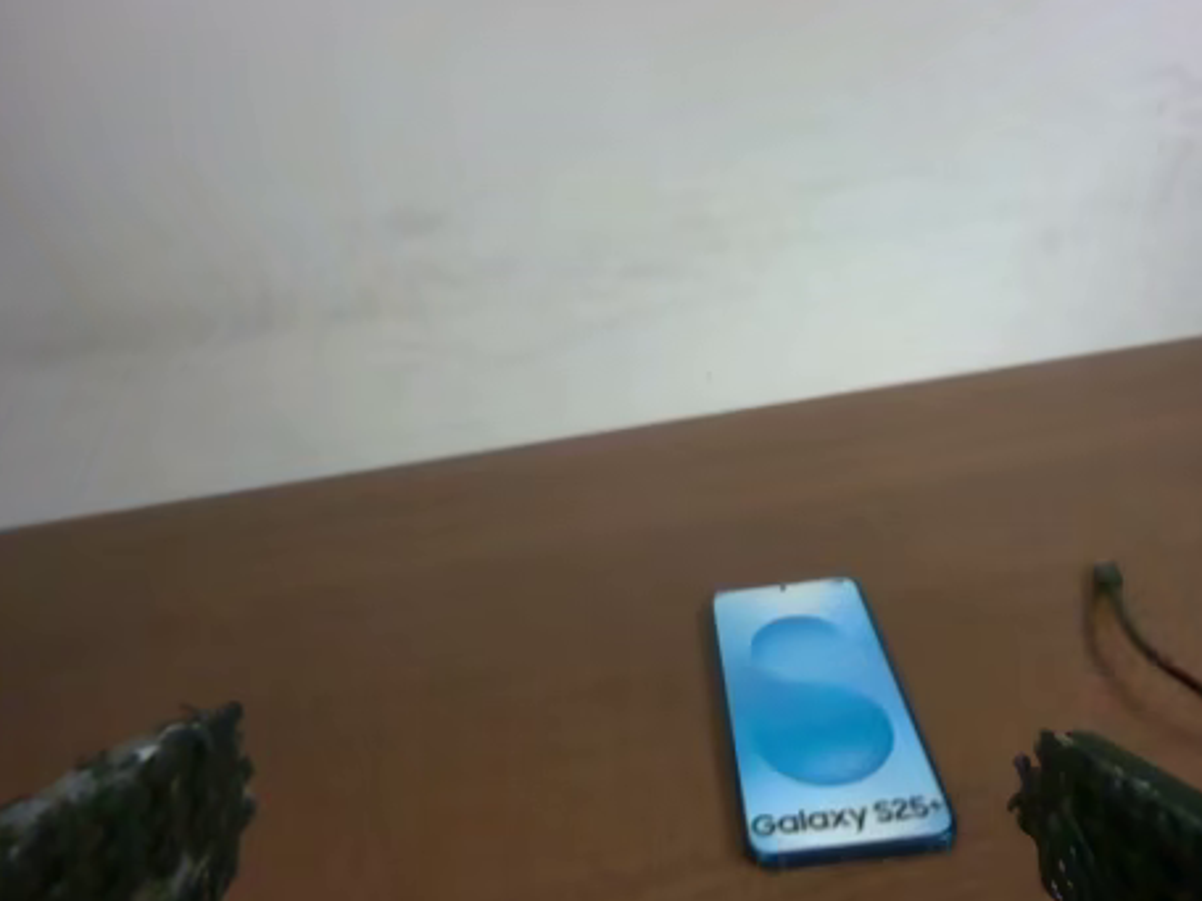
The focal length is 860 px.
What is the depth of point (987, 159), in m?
0.602
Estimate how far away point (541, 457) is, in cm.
61.9
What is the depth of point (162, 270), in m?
0.554
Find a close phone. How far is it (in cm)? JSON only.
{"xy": [842, 791], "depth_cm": 32.1}
